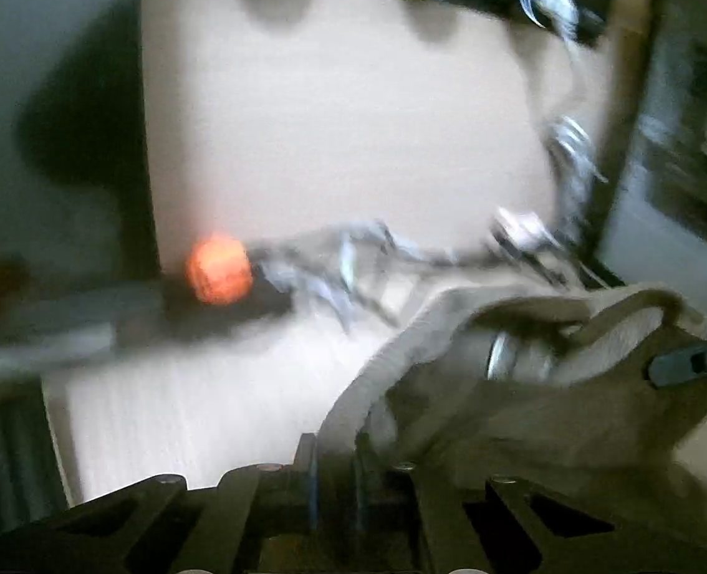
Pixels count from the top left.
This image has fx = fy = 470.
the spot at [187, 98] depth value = 34.4 centimeters
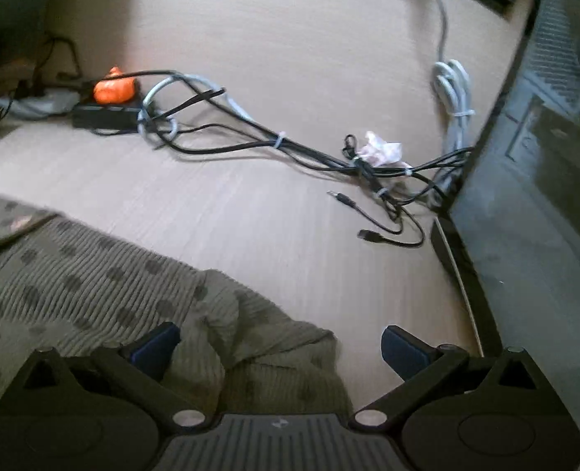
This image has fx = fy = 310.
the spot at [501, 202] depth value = 23.1 centimeters
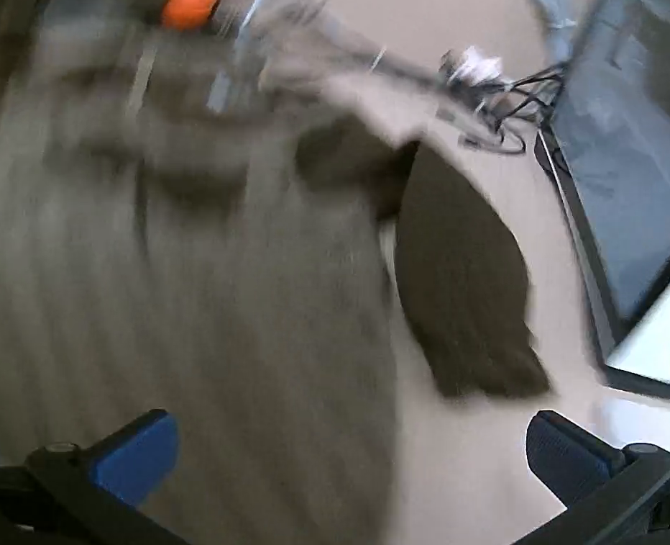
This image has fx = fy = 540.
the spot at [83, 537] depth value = 6.6 centimeters
